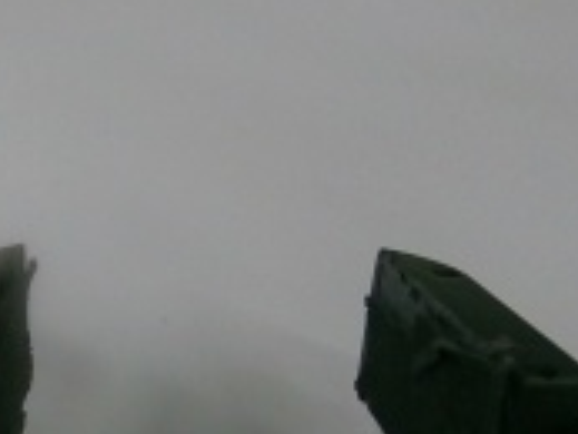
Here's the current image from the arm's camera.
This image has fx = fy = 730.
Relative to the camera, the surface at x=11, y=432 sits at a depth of eight centimetres.
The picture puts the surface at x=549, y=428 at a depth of seven centimetres.
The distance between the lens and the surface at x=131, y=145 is nineteen centimetres.
